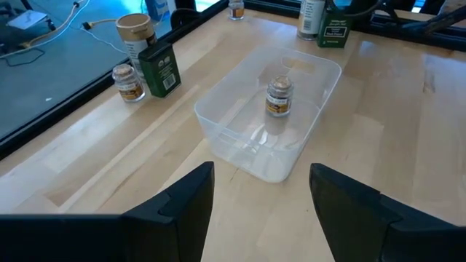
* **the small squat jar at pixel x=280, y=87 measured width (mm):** 38
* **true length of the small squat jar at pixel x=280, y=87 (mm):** 65
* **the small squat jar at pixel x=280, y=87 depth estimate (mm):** 350
